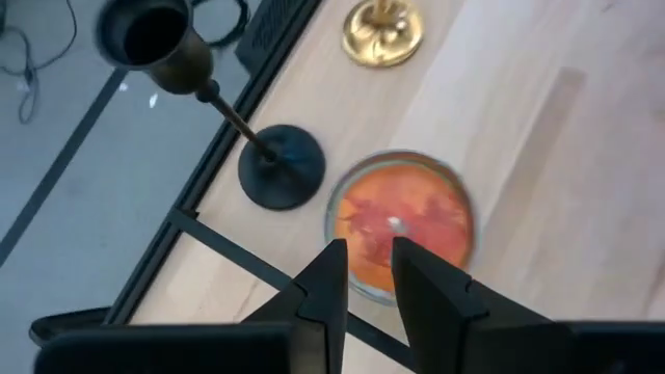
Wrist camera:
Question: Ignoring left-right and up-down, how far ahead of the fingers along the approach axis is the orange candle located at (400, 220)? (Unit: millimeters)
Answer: Approx. 59 mm

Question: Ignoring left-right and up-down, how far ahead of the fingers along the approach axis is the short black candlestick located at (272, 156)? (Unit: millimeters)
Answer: Approx. 135 mm

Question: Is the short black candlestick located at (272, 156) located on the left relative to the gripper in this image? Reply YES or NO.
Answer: YES

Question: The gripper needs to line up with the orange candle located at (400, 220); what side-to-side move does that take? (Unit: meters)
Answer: Right by 0.023 m

